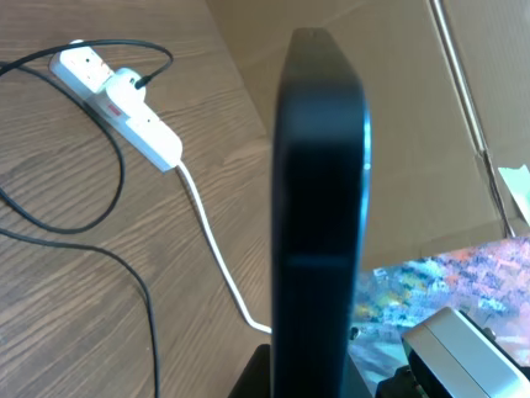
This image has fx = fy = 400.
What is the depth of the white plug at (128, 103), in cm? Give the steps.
Physical size ≈ 19.9 cm
Edges: (68, 49), (182, 151)
Apparent size = sqrt((182 - 68)^2 + (151 - 49)^2) = 153 px
Depth = focal length * physical size / apparent size = 400 * 19.9 / 153 = 52.0 cm
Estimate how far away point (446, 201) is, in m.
0.949
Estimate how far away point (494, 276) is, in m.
1.008
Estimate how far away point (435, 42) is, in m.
0.823
